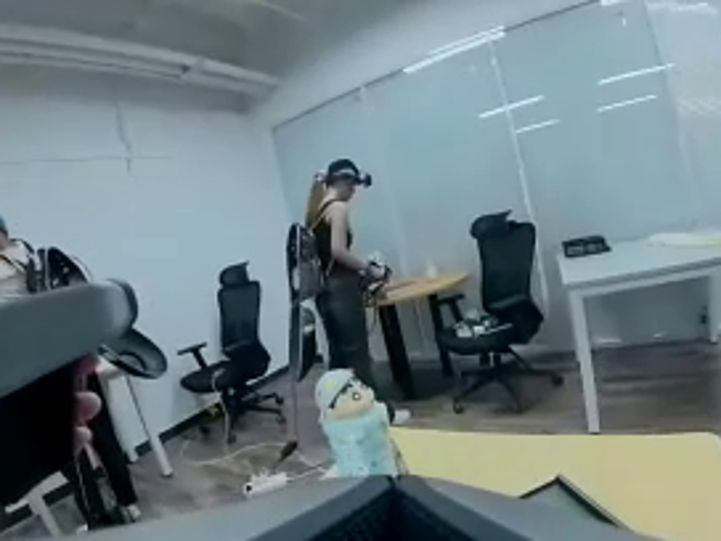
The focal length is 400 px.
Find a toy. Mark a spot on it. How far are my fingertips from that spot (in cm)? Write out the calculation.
Where the fingertips would meet: pixel (372, 468), depth ≈ 10.7 cm
Toy: pixel (351, 415), depth ≈ 43.6 cm
Forward = object depth - fingertip depth = 43.6 - 10.7 = 32.9 cm
Right of the fingertips ≈ -4.5 cm
Down from the fingertips ≈ 9.9 cm
Straight-line distance = sqrt(forward^2 + right^2 + down^2) = sqrt(32.9^2 + (-4.5)^2 + 9.9^2) = 34.7 cm
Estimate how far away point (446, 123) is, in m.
2.71
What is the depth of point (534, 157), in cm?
248.8
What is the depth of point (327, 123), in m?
3.17
